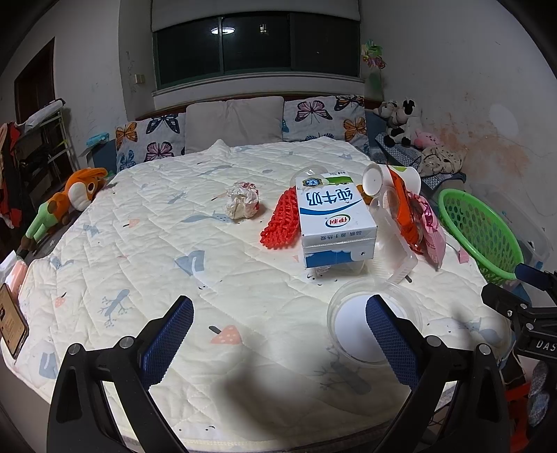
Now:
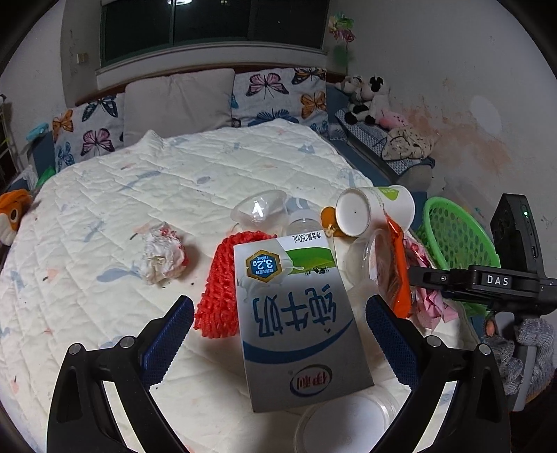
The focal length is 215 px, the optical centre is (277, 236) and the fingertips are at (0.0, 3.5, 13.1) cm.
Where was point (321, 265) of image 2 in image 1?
[344, 181]
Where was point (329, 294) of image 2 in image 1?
[348, 190]
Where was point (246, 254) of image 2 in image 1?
[303, 179]
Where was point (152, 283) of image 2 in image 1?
[232, 216]
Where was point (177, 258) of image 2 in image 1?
[254, 199]
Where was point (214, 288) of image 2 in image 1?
[279, 213]
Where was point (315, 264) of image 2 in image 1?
[341, 181]
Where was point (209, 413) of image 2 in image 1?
[260, 296]
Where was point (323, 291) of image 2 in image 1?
[345, 190]
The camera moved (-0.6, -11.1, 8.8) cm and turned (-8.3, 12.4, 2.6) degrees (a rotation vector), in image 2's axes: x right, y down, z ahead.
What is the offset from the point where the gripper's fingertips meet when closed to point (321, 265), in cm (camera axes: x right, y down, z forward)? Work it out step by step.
Match in image 1: (344, 181)
Lens distortion: small
Without the rotation = (344, 181) rotated by (8.3, -12.4, -2.6) degrees = (294, 147)
Parallax in y = 147 − 265 = -118 px
Pixels from centre = 147 − 236 = -89 px
Depth = (focal length × move down − pixels from centre × move ahead) ÷ parallax = (215 × (-11.1) − (-89) × 8.8) ÷ (-118) = (-2386.5 − (-783.2)) ÷ (-118) = -1603.3 ÷ (-118) = 13.6 cm
Right of the camera = (x − centre x) × depth ÷ focal length = (321 − 277) × 13.6 ÷ 215 = 2.8 cm
Down from the camera = (y − centre y) × depth ÷ focal length = (265 − 236) × 13.6 ÷ 215 = 1.8 cm
From the fingertips = (right, down, depth) − fingertips = (2.8, 1.8, 13.6) − (0.0, 3.5, 13.1) = (2.8, -1.7, 0.5) cm
Is that point where the fingertips would close? maybe
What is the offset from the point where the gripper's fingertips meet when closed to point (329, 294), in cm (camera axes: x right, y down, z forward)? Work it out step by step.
Match in image 1: (348, 190)
Lens distortion: small
Without the rotation = (348, 190) rotated by (8.3, -12.4, -2.6) degrees = (298, 157)
Parallax in y = 157 − 294 = -137 px
Pixels from centre = 157 − 236 = -79 px
Depth = (focal length × move down − pixels from centre × move ahead) ÷ parallax = (215 × (-11.1) − (-79) × 8.8) ÷ (-137) = (-2386.5 − (-695.2)) ÷ (-137) = -1691.3 ÷ (-137) = 12.3 cm
Right of the camera ≈ 3.1 cm
Down from the camera ≈ 3.5 cm
From the fingertips = (right, down, depth) − fingertips = (3.1, 3.5, 12.3) − (0.0, 3.5, 13.1) = (3.1, 0.0, -0.8) cm
Is that point where the fingertips would close? maybe
